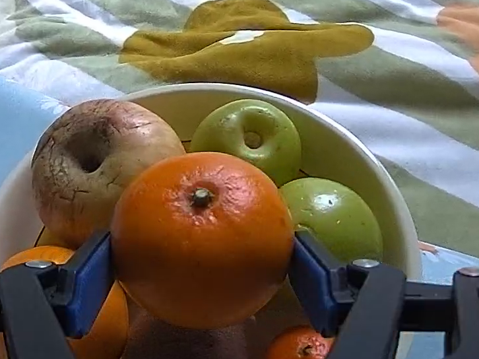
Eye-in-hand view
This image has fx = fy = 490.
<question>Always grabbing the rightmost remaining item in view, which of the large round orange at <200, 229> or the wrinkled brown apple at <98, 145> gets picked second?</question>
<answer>the wrinkled brown apple</answer>
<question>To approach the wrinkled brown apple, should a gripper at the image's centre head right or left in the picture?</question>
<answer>left</answer>
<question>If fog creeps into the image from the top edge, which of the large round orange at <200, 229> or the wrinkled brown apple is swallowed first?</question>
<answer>the wrinkled brown apple</answer>
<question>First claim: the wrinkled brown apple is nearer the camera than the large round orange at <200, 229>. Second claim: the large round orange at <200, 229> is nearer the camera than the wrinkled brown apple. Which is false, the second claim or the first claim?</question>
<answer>the first claim</answer>
